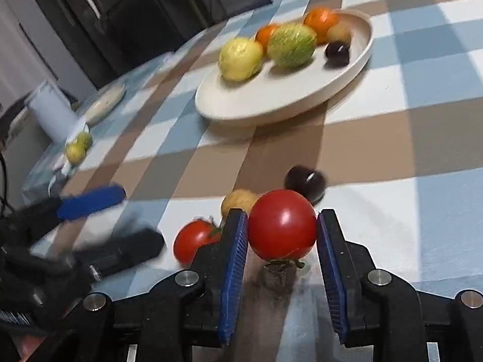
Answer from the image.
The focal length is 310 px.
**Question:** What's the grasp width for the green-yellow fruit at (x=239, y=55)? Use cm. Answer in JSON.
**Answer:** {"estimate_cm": 4.9}

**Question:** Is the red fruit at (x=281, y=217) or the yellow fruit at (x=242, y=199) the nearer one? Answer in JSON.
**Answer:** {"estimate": "red fruit"}

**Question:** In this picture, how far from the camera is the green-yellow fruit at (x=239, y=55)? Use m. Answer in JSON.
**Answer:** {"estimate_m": 0.323}

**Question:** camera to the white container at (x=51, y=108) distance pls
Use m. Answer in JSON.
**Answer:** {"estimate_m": 0.921}

